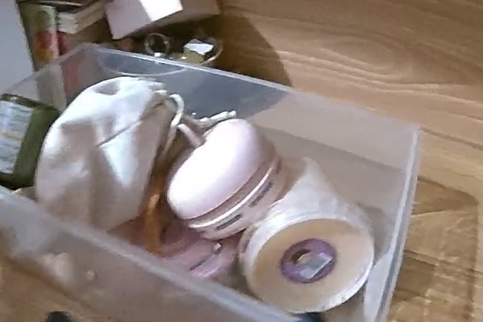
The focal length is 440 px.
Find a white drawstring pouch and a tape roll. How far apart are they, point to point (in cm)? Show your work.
White drawstring pouch: pixel (101, 150), depth ≈ 19.9 cm
Tape roll: pixel (309, 255), depth ≈ 20.4 cm
Offset in the image plane ≈ 11.1 cm
Depth offset = 20.4 − 19.9 = 0.5 cm
Straight-line distance = √(offset in the image plane² + depth offset²) = √(11.1² + 0.5²) = 11.1 cm
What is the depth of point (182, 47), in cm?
34.7
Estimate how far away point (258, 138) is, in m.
0.20
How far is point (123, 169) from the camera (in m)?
0.20
